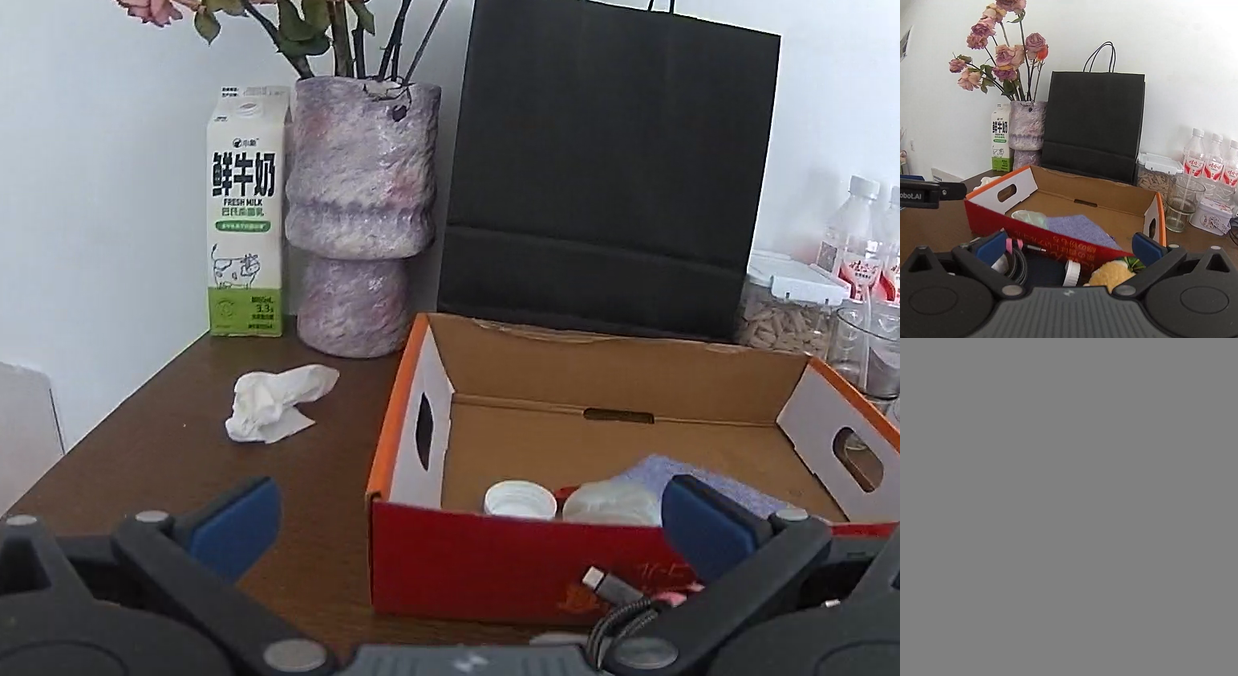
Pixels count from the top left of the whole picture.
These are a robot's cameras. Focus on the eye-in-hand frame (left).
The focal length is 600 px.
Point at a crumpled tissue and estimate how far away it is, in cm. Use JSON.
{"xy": [274, 402], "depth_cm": 40.4}
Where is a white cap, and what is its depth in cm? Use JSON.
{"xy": [520, 500], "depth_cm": 33.3}
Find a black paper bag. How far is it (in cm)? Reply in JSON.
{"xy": [607, 172], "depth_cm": 45.8}
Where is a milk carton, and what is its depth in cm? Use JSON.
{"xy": [244, 220], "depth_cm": 50.8}
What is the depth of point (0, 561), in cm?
6.8
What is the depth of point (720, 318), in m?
0.48
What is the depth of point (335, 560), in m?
0.29
